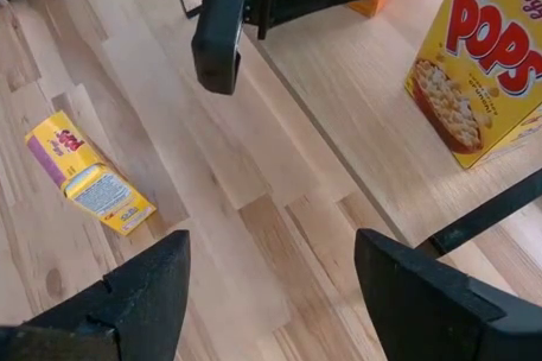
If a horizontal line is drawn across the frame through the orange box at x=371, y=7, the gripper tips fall below it.
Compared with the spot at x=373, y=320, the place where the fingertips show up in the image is higher.
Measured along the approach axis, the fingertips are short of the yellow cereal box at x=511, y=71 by 0.086 m.
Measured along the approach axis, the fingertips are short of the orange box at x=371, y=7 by 0.214 m.
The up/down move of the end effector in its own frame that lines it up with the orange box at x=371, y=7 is 0.075 m up.
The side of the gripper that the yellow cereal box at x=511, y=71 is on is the right.
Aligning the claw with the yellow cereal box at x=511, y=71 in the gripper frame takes 0.114 m right and 0.040 m up.
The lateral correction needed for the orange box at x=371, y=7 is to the right.
